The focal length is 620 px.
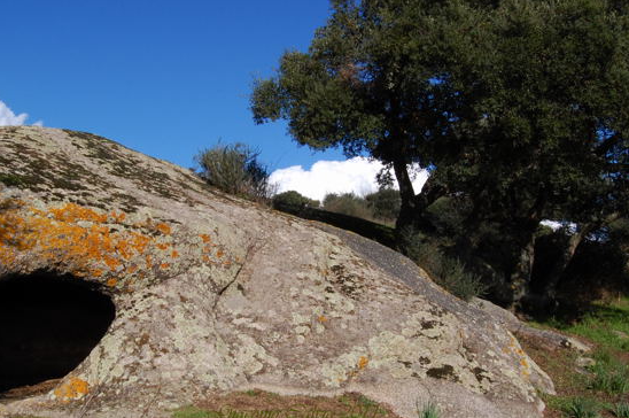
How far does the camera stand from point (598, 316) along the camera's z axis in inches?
911

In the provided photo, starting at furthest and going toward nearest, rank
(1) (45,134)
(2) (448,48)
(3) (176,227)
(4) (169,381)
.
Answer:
(2) (448,48) → (1) (45,134) → (3) (176,227) → (4) (169,381)

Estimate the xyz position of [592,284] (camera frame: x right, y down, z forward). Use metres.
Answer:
(11.70, 3.17, 26.74)

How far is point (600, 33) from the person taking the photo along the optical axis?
1803cm

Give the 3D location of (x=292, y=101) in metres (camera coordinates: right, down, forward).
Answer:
(-0.80, -3.79, 22.03)

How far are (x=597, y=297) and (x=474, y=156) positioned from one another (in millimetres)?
9696

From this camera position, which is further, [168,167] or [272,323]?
[168,167]

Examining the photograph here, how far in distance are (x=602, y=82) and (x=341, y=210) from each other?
31.9 meters

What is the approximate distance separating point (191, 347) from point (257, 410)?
1.44 meters

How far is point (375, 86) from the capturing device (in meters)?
21.8

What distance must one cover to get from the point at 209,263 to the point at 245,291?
2.91ft

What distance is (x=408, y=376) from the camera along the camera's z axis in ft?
34.3

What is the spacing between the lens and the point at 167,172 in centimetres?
1429

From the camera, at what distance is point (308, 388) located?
9.78 metres

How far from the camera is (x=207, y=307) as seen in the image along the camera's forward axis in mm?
10161

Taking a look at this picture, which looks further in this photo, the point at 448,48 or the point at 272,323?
the point at 448,48

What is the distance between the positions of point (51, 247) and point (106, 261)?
2.68 ft

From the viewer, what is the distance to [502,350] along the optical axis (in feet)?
39.1

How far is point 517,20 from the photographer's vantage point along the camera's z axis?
761 inches

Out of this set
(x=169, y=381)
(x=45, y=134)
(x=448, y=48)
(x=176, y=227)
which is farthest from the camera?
(x=448, y=48)

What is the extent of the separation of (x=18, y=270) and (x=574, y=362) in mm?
12691

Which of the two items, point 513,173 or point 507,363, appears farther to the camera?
point 513,173

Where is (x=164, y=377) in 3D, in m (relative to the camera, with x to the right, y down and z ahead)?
(-2.14, 2.39, 8.79)
